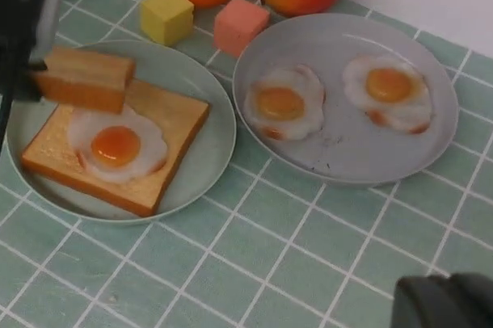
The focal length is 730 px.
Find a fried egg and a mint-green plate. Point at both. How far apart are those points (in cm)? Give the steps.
Fried egg: at (116, 145), depth ~ 57.1 cm
Mint-green plate: at (213, 149), depth ~ 59.4 cm
Offset in the image plane ~ 7.8 cm
Depth offset = 59.4 - 57.1 = 2.3 cm
Total distance = sqrt(offset in the image plane**2 + depth offset**2) = sqrt(7.8**2 + 2.3**2) = 8.1 cm
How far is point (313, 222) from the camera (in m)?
0.562
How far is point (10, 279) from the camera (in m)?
0.534
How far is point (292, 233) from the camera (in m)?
0.556
